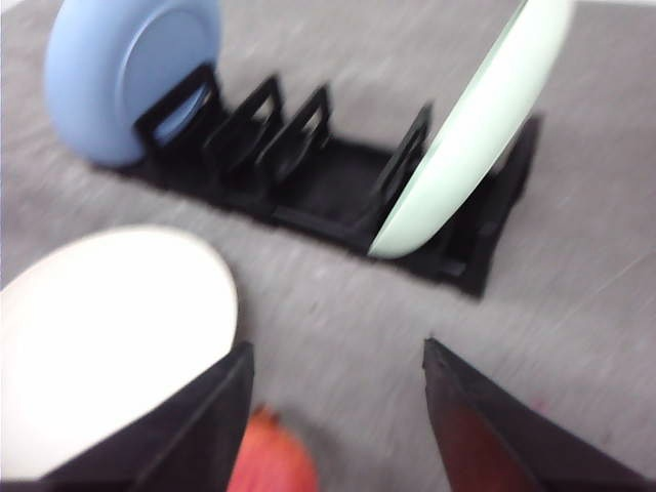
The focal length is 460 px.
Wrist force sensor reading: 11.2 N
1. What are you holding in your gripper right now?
Nothing that I can see.
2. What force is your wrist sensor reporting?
My wrist sensor is reporting 11.2 N.
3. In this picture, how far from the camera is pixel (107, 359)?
34.0cm
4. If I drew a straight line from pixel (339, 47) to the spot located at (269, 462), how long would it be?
49.8cm
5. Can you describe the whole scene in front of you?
A black rack stands on a grey surface, with a blue dish at its left end and a pale green dish leaning at its right. Nearer to me there is a white dish on the left and a red, rounded object partly in view at the bottom. My two dark gripper fingers reach in from the lower edge.
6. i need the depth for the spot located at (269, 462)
22.1cm
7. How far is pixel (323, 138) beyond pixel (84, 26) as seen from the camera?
12.7cm
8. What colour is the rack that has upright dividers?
The rack is black.
